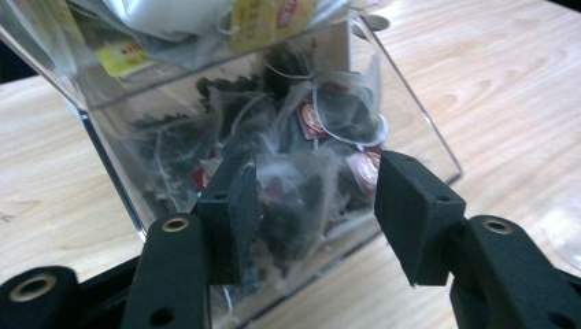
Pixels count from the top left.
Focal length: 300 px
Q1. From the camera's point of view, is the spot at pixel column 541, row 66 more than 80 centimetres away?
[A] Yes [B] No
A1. B

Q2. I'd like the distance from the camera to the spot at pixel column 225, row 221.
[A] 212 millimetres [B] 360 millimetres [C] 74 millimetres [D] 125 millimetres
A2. C

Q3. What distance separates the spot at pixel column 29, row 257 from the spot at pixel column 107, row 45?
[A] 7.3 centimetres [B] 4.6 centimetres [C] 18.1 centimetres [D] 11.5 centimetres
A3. C

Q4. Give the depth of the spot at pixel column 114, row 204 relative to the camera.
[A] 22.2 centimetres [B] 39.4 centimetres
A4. A

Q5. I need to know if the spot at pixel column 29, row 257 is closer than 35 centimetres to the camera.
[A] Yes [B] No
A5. A

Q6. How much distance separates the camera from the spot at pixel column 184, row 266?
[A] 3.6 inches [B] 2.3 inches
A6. B

